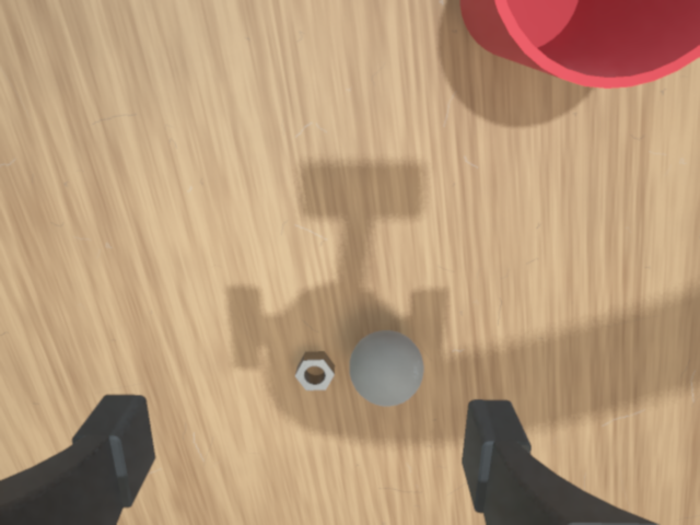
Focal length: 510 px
How much is the distance from the nut at column 311, row 378 to the ball at column 386, row 368? A rough figure will do. Answer in a sentence.
That's roughly 58 mm.

distance from camera to the spot at column 545, row 328? A rough figure will do. Tell me briefly.
287 mm or so.

What's the depth of the spot at column 408, row 272 in this frame? A rough figure will do. Answer in a sentence.
I'd estimate 276 mm.

hey which is further back, the ball at column 386, row 368 or the nut at column 311, row 378
Answer in a sentence.
I'd go with the nut.

Need depth of the spot at column 401, row 393 from the camera. A rough figure will do. Answer in a sentence.
I'd say 257 mm.

how far away is the spot at column 256, row 316 from the spot at column 408, row 272
A rough figure will do. Tell me briefly.
88 mm or so.

Camera-to-spot at column 256, row 316 range? A rough figure will do. Tell me briefly.
About 286 mm.

Camera distance of the spot at column 98, row 232? A rough figure will do. Tell me briefly.
About 270 mm.

